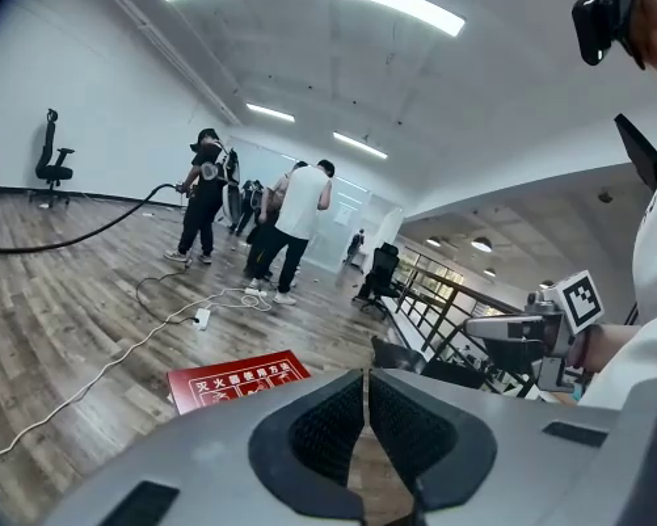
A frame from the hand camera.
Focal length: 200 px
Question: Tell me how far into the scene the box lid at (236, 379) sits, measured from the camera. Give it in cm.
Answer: 42 cm

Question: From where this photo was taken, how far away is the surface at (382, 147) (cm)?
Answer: 448 cm

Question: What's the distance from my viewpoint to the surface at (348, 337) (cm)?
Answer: 198 cm

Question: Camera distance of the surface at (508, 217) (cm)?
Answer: 376 cm

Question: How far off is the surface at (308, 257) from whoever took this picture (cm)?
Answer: 514 cm

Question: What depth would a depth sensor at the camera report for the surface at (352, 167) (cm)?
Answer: 482 cm

